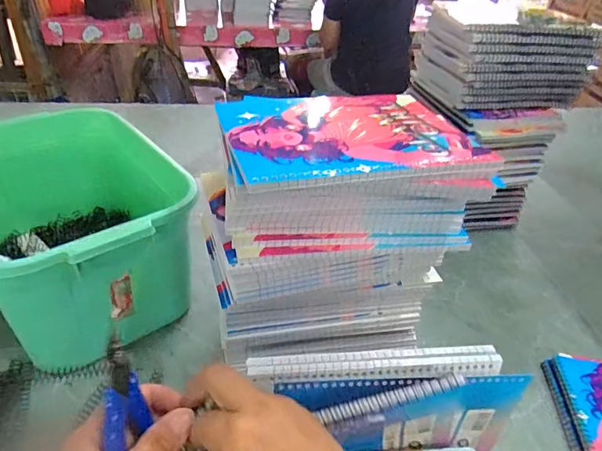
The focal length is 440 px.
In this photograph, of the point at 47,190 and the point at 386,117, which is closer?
the point at 386,117

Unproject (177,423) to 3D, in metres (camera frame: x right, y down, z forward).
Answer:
(-0.075, 0.121, 0.266)

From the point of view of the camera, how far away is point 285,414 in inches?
9.73

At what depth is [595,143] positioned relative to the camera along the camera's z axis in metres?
1.147

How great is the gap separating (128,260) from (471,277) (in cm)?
50.4

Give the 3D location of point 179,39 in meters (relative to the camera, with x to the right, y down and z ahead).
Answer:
(-0.573, -0.875, 2.054)

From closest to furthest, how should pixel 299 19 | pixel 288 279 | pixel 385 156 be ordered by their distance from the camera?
pixel 385 156, pixel 288 279, pixel 299 19

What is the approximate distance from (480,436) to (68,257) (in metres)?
0.396

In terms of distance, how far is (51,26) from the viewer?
1944 mm

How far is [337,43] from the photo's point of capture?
6.206ft

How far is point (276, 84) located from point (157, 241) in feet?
7.864

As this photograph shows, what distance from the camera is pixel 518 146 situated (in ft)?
2.203

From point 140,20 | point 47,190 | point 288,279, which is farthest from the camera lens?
point 140,20

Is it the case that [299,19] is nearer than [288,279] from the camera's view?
No

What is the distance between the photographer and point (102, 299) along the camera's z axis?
478mm

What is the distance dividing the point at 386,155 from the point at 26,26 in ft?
7.840

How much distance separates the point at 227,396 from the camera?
25.5 cm

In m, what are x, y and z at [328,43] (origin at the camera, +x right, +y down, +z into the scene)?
(0.122, -0.797, 1.910)

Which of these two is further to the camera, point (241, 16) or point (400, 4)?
point (241, 16)

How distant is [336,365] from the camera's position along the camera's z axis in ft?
1.080

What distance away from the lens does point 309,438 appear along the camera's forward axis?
9.55 inches

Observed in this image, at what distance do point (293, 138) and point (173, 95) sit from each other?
1.944 m

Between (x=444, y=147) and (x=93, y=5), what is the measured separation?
87.43 inches
